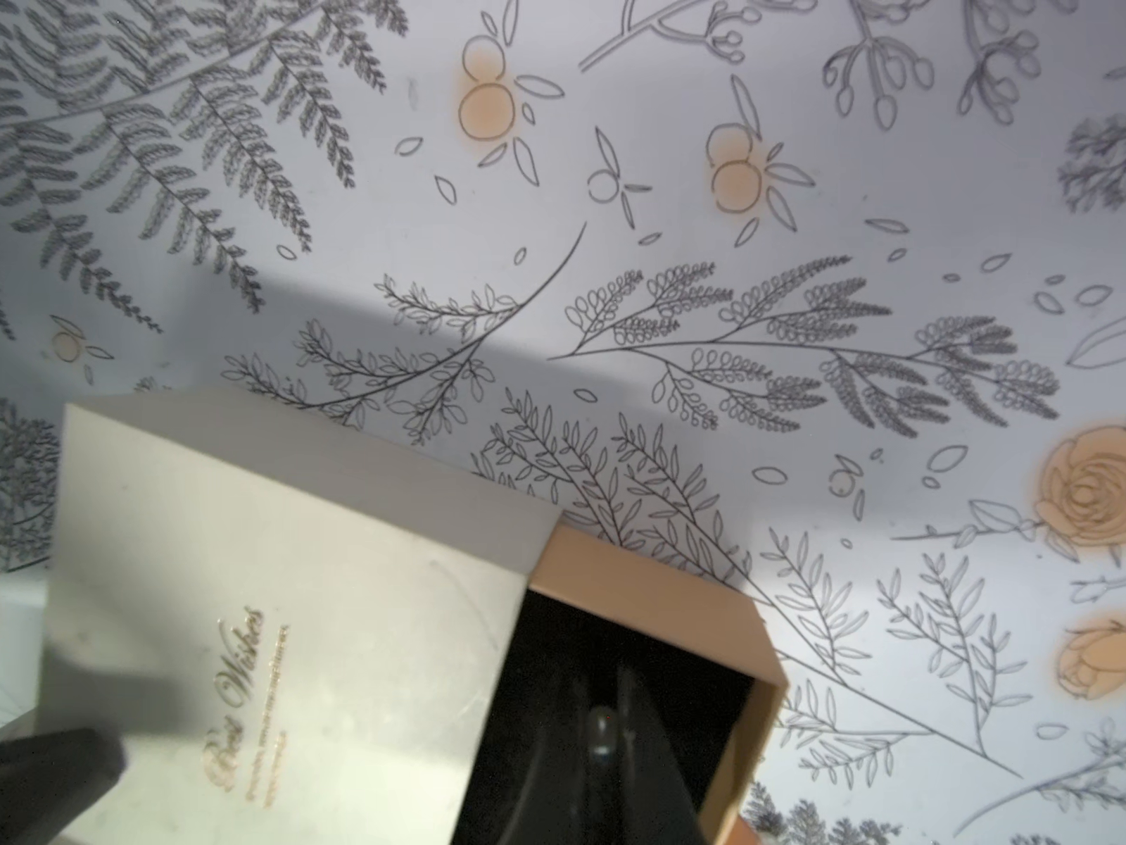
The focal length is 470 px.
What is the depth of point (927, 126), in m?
0.098
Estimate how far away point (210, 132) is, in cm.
11.3
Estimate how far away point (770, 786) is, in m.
0.126
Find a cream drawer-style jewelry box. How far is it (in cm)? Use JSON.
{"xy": [292, 579], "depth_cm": 8.8}
